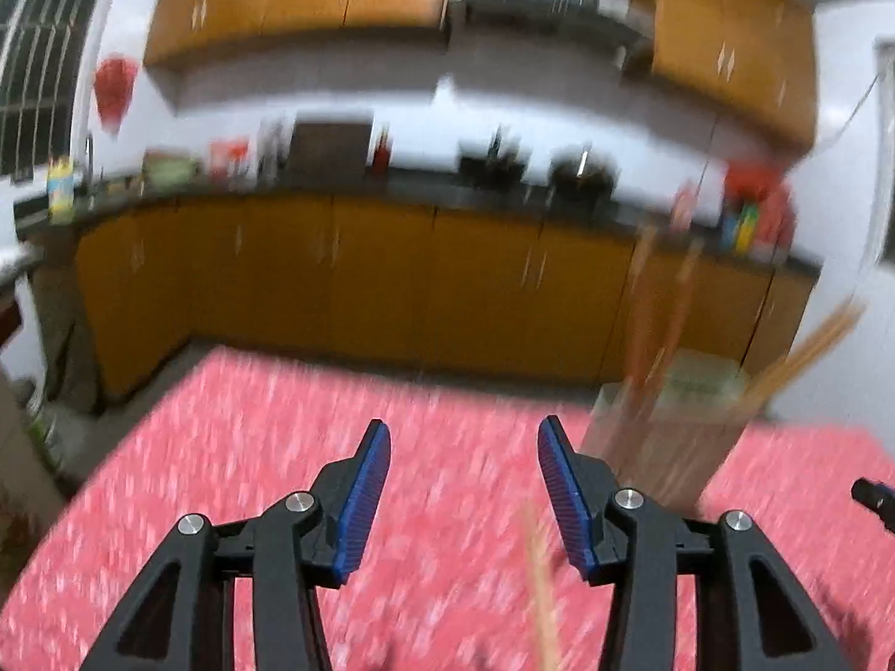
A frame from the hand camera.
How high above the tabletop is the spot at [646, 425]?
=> 13.1 centimeters
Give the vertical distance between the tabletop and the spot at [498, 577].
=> 0.0 centimeters
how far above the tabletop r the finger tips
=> 19.0 centimeters
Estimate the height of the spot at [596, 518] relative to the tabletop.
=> 21.4 centimeters
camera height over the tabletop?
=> 27.8 centimeters
